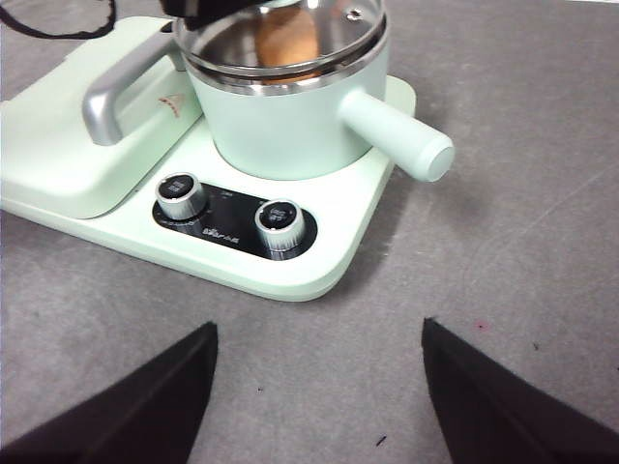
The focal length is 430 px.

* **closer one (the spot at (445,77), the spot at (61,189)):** spot at (61,189)
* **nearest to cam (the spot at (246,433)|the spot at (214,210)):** spot at (246,433)
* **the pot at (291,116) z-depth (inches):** 11.9
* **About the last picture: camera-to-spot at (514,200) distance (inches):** 15.2
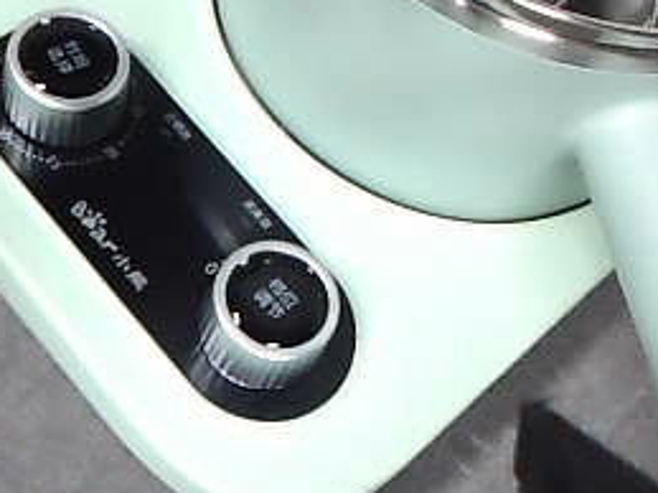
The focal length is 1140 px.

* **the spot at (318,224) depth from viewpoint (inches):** 12.7
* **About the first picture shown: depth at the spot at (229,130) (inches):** 12.9
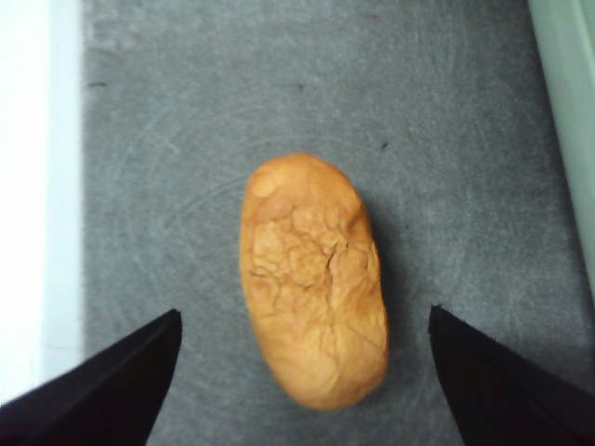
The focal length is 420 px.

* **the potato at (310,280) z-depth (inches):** 5.7
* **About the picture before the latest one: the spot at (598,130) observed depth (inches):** 11.2
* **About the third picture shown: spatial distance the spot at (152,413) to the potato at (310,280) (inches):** 2.5
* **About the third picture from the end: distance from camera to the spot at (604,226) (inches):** 14.1
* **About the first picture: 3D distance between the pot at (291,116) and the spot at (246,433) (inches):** 8.4
